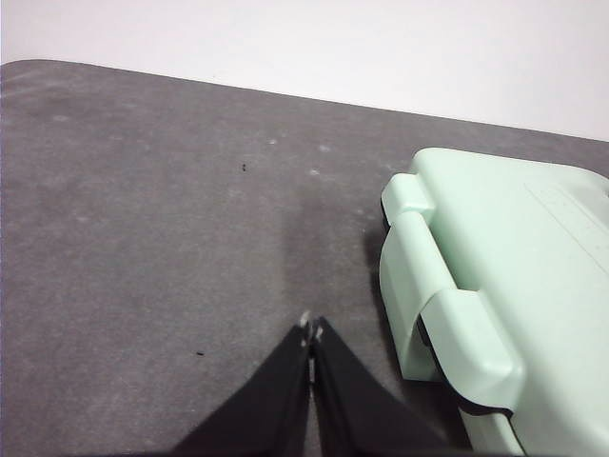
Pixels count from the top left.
Measured from the camera, the spot at pixel (x=558, y=390) is 16.3 cm away.
In the depth comparison of the spot at pixel (x=229, y=53) and the spot at pixel (x=506, y=312), the closer one is the spot at pixel (x=506, y=312).
Comparing how far the spot at pixel (x=537, y=322) and the spot at pixel (x=92, y=38) are from the camera, the nearer is the spot at pixel (x=537, y=322).
